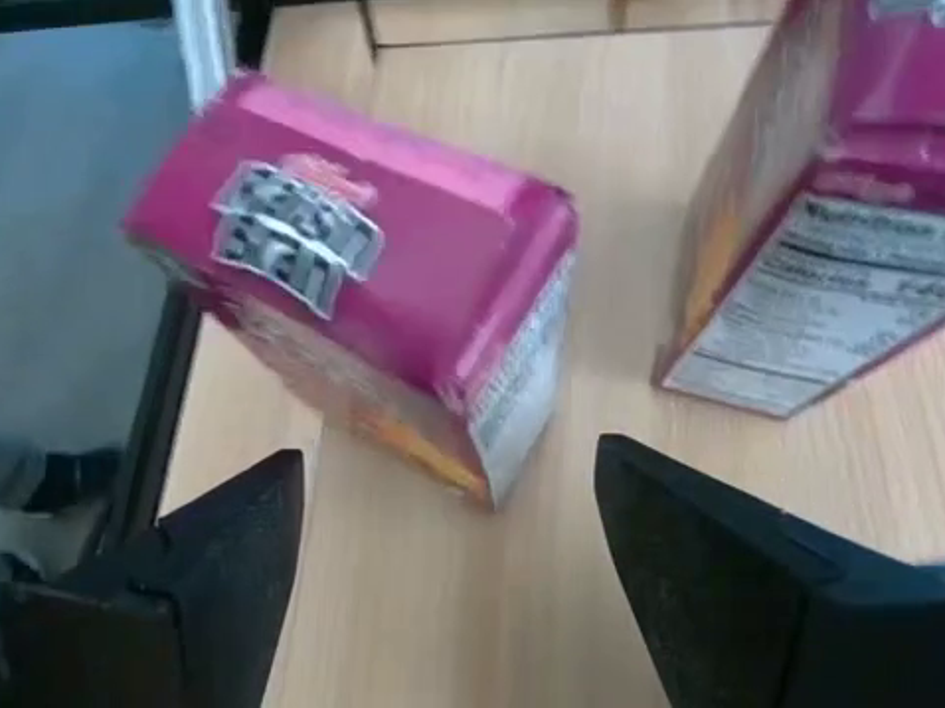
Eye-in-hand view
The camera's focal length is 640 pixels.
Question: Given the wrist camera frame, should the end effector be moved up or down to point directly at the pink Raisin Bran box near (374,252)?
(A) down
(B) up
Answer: (B) up

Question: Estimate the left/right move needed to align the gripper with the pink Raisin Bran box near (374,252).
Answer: Left by 1.3 cm.

